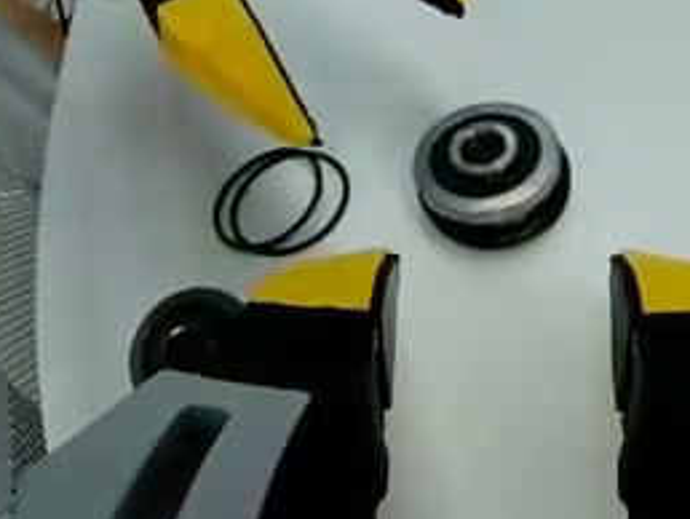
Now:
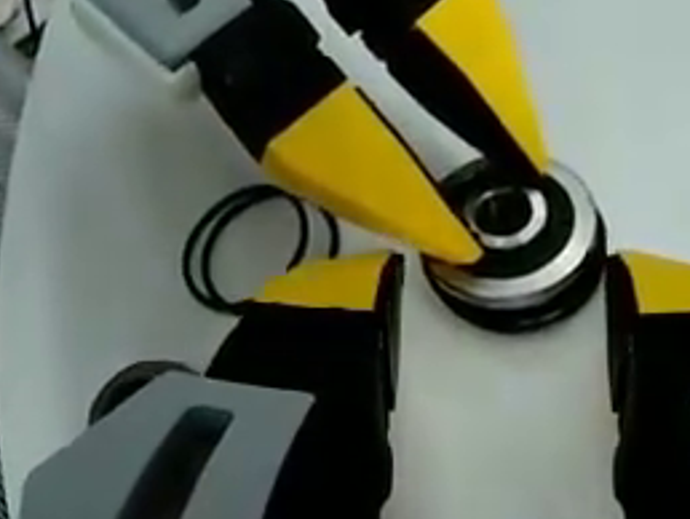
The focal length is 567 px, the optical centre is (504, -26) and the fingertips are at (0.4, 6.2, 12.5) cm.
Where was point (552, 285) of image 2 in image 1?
[524, 201]
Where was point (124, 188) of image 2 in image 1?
[157, 157]
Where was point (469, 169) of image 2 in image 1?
[454, 117]
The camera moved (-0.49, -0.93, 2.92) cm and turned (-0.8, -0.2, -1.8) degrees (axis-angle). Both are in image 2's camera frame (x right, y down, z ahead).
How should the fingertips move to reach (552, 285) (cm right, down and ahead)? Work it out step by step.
Match in image 1: (524, 201)
Lens distortion: too large to triangulate
Estimated depth ≈ 10.7 cm
Right of the camera ≈ 1.0 cm
Down from the camera ≈ 6.6 cm
From the fingertips = (right, down, depth) - fingertips = (1.0, 6.6, 10.7) - (0.4, 6.2, 12.5) = (0.6, 0.4, -1.8) cm
Is that point where the fingertips would close? yes
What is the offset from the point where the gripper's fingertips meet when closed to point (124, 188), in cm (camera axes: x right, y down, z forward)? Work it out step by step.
Match in image 1: (157, 157)
Lens distortion: too large to triangulate
Estimated depth ≈ 15.5 cm
Right of the camera ≈ -13.2 cm
Down from the camera ≈ 7.5 cm
From the fingertips = (right, down, depth) - fingertips = (-13.2, 7.5, 15.5) - (0.4, 6.2, 12.5) = (-13.6, 1.3, 3.0) cm
Is that point where the fingertips would close? no
